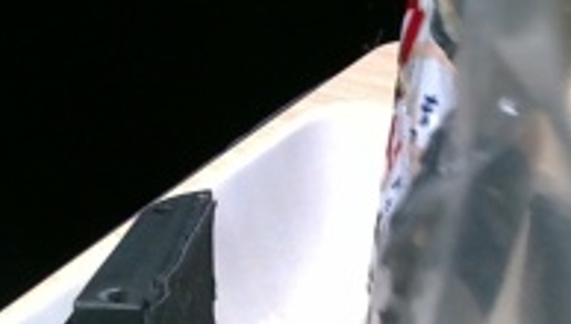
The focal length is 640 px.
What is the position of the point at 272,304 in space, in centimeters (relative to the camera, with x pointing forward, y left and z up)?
(27.9, 0.6, -6.3)

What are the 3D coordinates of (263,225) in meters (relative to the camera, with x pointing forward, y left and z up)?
(0.269, 0.009, -0.027)

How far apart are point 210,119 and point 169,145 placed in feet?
0.323

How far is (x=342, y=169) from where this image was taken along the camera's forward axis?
0.906 feet

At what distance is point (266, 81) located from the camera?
1275mm

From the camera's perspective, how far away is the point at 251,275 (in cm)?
26.8

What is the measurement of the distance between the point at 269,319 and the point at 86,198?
846 millimetres

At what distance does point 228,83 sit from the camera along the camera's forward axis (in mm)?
1207

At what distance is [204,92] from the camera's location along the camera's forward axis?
117.1 centimetres

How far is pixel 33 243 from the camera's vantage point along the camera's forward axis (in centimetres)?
101.4

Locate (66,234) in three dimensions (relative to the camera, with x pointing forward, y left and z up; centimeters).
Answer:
(105.1, 35.6, -11.8)

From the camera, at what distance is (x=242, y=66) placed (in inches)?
47.85

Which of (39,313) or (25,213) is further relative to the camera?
(25,213)

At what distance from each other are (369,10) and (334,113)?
3.916 ft

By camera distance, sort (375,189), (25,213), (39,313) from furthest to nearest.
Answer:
(25,213) > (375,189) > (39,313)

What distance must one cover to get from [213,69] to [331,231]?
2.991 feet

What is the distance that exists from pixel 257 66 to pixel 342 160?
990 millimetres

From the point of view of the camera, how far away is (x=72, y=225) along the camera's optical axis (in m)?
1.055

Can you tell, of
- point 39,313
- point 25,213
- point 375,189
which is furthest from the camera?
point 25,213

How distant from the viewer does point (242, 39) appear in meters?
1.193

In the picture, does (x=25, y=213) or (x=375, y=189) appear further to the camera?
(x=25, y=213)

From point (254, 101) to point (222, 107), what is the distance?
84 mm
